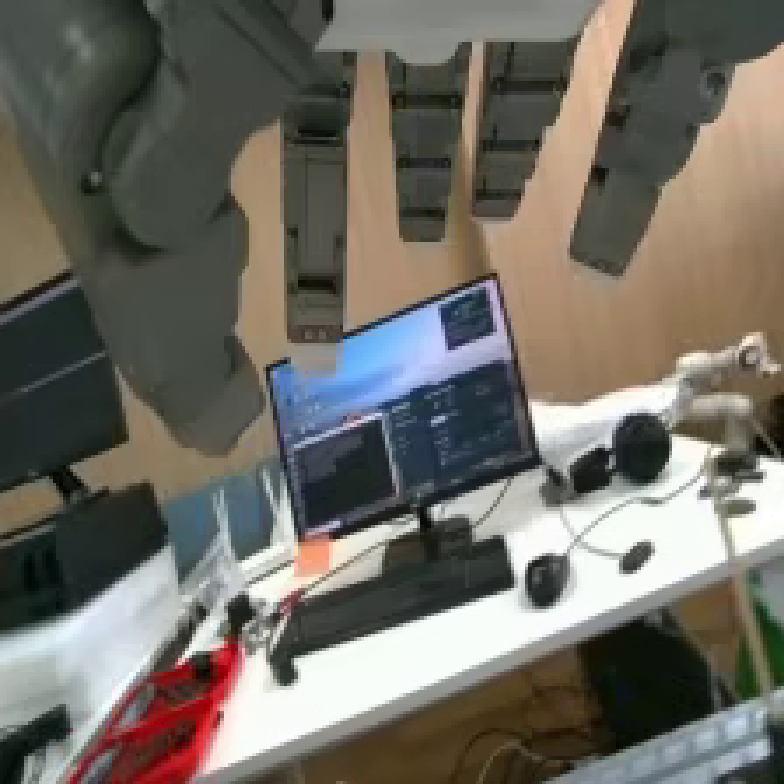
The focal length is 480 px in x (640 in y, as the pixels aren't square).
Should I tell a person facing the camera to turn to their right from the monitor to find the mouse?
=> no
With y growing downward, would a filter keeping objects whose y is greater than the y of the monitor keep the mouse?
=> yes
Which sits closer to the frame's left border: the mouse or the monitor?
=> the monitor
